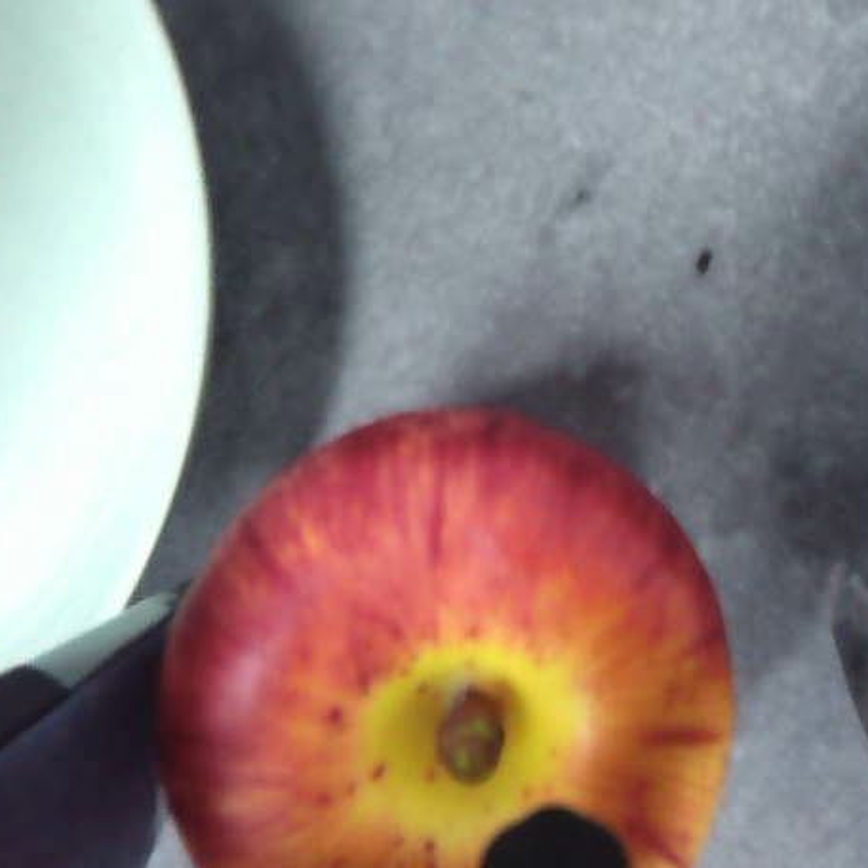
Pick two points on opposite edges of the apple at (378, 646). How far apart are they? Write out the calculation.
Physical size ≈ 6.3 cm
Edges: (168, 646), (726, 646)
Size in the image = 726 − 168 = 558 px
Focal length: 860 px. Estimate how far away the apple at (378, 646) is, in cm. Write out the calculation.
Distance from the camera = focal length × physical size / size in the image = 860 × 6.3 / 558 = 9.7 cm
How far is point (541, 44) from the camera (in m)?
0.15
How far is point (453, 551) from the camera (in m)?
0.09
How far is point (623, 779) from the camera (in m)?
0.09
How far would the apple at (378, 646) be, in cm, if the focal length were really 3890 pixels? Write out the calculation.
Distance from the camera = focal length × physical size / size in the image = 3890 × 6.3 / 558 = 43.9 cm
